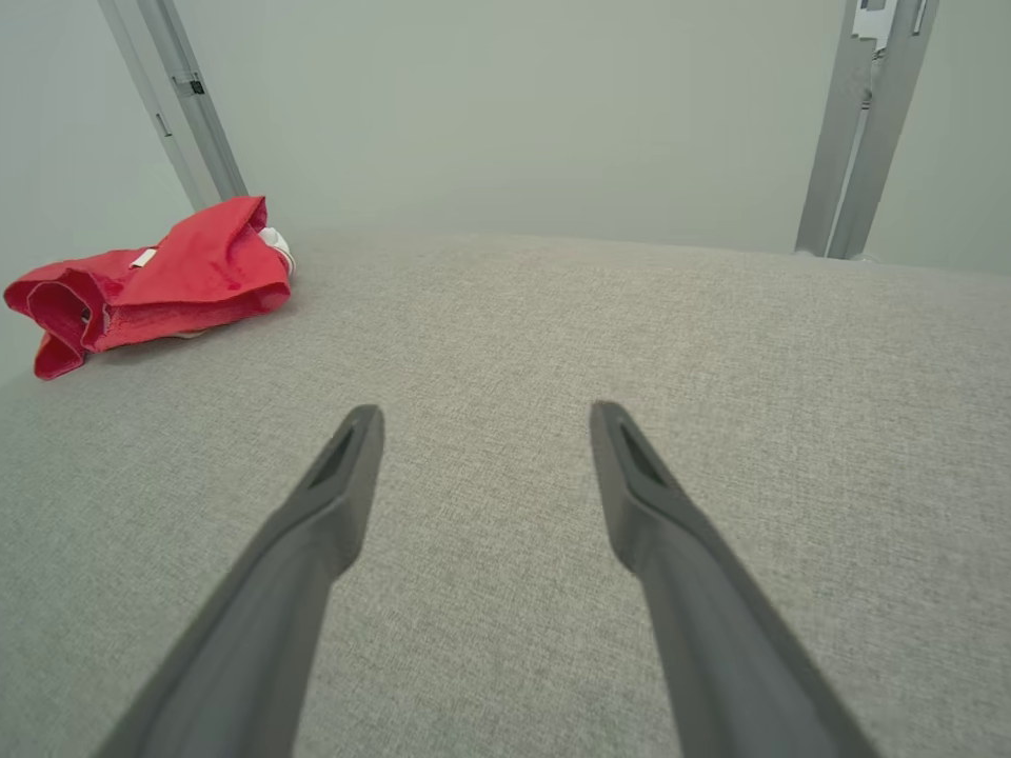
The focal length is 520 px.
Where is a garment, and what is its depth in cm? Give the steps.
Position in the image: (118, 298)
Edges: (44, 329), (271, 247)
Size in pixels = sqrt((271 - 44)^2 + (329 - 247)^2) = 241 px
Actual size ≈ 18.3 cm
Distance from the camera = focal length * actual size / size in pixels = 520 * 18.3 / 241 = 39.5 cm
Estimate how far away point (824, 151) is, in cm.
56.2
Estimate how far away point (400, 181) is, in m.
0.846
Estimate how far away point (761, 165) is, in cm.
59.9
